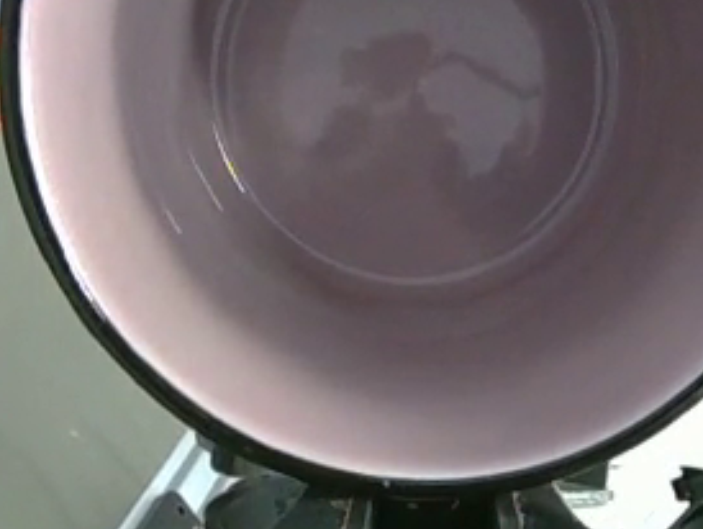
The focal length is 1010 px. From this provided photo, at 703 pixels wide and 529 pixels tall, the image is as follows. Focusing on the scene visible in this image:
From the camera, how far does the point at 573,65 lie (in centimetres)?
14.3

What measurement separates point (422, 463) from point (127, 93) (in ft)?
0.186

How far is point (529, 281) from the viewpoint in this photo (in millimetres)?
144

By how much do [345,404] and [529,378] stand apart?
0.024 metres

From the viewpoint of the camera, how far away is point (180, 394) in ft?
0.371

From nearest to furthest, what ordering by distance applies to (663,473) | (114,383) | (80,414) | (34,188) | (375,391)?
(34,188), (375,391), (663,473), (80,414), (114,383)

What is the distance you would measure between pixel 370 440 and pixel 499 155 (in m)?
0.050

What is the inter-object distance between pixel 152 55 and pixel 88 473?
527 mm

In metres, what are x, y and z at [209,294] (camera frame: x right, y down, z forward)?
(-0.018, 0.004, 0.130)

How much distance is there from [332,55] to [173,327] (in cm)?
5.0

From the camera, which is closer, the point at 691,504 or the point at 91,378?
the point at 691,504

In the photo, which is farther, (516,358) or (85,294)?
(516,358)

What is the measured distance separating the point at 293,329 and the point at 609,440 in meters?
0.046

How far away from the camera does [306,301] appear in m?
0.143

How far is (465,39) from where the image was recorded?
0.146 metres

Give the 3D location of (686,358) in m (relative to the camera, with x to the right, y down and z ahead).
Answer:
(0.038, 0.011, 0.111)

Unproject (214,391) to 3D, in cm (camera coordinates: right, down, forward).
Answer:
(-1.6, 1.5, 11.6)

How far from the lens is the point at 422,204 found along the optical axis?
5.88 inches

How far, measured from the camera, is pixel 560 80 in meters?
0.144

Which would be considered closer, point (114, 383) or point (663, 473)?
point (663, 473)

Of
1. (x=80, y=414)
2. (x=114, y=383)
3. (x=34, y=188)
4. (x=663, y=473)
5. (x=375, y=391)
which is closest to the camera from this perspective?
(x=34, y=188)

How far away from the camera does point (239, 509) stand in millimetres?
516

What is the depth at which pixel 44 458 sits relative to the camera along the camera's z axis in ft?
1.934
